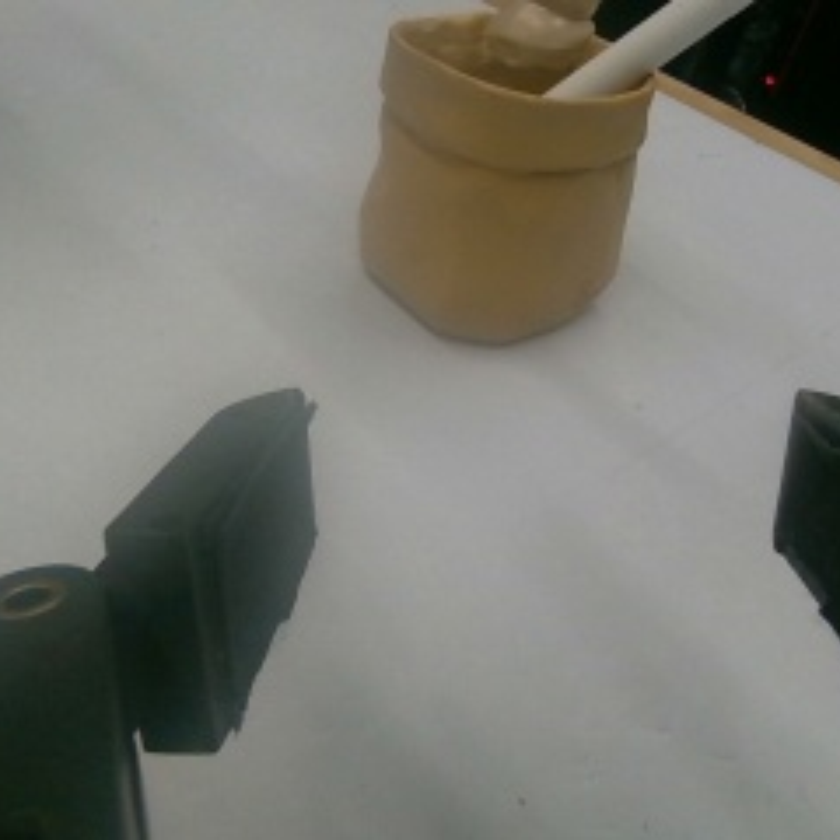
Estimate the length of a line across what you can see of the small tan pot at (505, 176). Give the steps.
True span ≈ 8.1 cm
Edge pixels: (467, 336), (519, 75)
Span in pixels = √((519 − 467)² + (336 − 75)²) = 266 px
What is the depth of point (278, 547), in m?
0.085
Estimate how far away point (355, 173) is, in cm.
30.3
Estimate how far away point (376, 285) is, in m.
0.249
